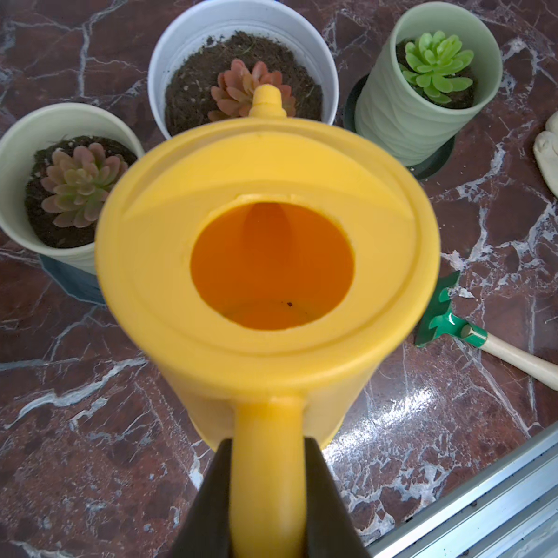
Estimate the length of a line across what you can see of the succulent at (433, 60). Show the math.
Physical size ≈ 5.6 cm
Opposite edges: (416, 43), (463, 90)
Size in pixels = √((463 − 416)² + (90 − 43)²) = 66 px
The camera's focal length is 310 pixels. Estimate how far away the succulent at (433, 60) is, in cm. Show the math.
Distance from the camera = focal length × physical size / size in pixels = 310 × 5.6 / 66 = 26.3 cm
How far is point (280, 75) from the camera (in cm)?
23.5
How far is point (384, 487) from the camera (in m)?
0.296
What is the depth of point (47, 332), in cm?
28.8
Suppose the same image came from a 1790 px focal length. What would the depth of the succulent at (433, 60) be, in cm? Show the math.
Distance from the camera = focal length × physical size / size in pixels = 1790 × 5.6 / 66 = 151.9 cm
